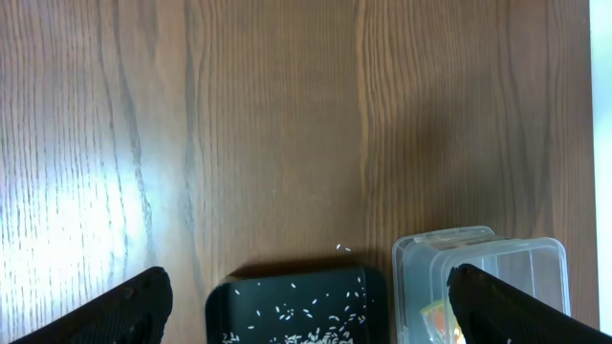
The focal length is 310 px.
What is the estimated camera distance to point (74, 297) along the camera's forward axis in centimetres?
31.0

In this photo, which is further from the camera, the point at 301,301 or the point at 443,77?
the point at 443,77

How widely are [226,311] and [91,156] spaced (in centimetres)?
21.4

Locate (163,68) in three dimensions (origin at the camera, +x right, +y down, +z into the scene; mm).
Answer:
(-152, -111, 326)

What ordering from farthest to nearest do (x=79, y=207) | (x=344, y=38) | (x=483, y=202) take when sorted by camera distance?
(x=483, y=202), (x=344, y=38), (x=79, y=207)

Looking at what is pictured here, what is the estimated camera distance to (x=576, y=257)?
43.1 cm

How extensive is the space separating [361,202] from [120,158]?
0.267 m

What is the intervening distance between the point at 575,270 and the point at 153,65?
0.601 metres

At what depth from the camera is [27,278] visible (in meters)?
0.302

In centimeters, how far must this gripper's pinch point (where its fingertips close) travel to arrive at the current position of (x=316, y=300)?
28.0

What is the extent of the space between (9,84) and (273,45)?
0.861 feet

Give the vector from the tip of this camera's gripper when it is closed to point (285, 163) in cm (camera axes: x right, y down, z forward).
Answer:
(-2.5, -4.4, 25.6)

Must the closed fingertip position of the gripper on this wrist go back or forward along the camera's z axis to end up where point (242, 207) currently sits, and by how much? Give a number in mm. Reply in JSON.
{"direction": "forward", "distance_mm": 247}

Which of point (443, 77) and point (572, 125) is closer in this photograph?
point (443, 77)

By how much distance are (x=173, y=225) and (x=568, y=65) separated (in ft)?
1.824

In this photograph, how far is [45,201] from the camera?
1.001 ft

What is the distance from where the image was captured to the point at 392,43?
14.84 inches

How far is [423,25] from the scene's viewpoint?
38.5 cm

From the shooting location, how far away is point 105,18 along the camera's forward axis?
1.035 ft

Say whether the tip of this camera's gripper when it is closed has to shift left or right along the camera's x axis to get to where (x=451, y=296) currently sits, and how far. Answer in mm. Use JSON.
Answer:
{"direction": "right", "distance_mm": 46}

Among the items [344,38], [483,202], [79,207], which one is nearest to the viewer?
[79,207]

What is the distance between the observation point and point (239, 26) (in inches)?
13.43

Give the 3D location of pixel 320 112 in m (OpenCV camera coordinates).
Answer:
(0.015, -0.070, 0.359)

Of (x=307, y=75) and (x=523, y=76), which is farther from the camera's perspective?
(x=523, y=76)

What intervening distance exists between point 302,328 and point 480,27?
17.19 inches

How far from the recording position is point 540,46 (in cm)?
42.1

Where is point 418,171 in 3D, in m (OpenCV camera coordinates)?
(0.136, -0.002, 0.384)
